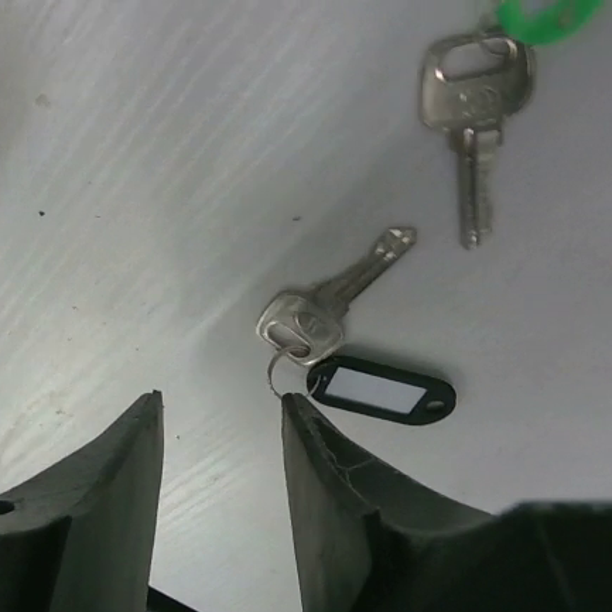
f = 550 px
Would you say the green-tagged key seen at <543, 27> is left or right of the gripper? right
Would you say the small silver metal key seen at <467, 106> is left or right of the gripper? right
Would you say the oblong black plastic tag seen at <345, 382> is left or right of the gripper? right
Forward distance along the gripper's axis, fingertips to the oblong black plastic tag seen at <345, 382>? 0.020 m
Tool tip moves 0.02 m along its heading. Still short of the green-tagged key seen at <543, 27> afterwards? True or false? true
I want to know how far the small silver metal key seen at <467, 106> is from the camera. 0.128 m
